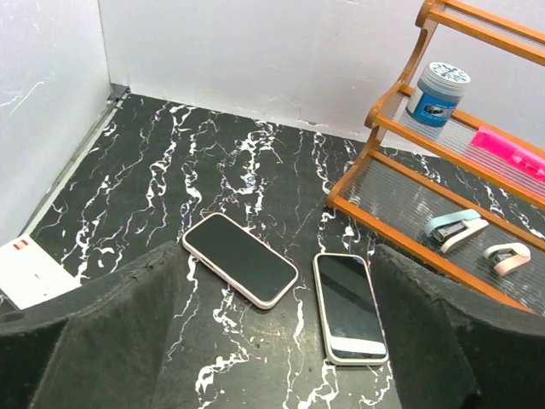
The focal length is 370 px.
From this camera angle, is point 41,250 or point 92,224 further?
point 92,224

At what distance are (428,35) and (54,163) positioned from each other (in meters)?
0.565

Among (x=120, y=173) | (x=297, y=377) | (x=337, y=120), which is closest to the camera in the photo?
(x=297, y=377)

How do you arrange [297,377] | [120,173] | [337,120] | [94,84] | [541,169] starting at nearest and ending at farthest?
1. [297,377]
2. [541,169]
3. [120,173]
4. [94,84]
5. [337,120]

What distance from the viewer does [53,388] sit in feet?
0.224

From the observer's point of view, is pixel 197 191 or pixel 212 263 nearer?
pixel 212 263

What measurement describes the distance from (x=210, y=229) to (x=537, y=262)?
1.749 feet

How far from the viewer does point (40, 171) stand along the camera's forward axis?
1.697 ft

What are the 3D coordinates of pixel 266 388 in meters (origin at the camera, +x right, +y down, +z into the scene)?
(-0.006, 0.193, 0.384)

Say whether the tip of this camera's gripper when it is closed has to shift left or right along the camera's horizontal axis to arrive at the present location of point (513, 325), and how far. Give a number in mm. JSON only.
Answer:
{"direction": "right", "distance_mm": 44}

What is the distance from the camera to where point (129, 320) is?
0.102 meters

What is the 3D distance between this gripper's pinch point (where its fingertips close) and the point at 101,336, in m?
0.076

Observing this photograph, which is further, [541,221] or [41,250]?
[541,221]

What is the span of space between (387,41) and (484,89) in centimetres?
21.0

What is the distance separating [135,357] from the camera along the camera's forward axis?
10.6 centimetres

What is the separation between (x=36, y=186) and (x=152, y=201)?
15.6 centimetres

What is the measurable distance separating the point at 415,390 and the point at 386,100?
47.4 cm

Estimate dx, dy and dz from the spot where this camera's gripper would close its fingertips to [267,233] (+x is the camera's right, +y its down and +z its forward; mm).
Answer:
(-8, 22, 383)

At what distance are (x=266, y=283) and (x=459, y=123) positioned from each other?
38.1 centimetres

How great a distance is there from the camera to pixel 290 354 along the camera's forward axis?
1.358 ft

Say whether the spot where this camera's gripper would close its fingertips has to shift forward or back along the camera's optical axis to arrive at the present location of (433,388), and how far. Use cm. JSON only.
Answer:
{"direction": "back", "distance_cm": 5.9}

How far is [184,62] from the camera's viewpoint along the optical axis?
0.687 m

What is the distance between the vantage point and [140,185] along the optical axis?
1.815 feet

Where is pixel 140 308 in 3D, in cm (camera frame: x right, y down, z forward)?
(-3.9, 3.1, 10.9)

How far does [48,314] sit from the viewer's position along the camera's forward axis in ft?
0.253

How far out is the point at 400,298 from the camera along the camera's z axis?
0.114m

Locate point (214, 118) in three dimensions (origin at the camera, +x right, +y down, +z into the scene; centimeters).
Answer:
(-11.1, -16.5, 70.6)
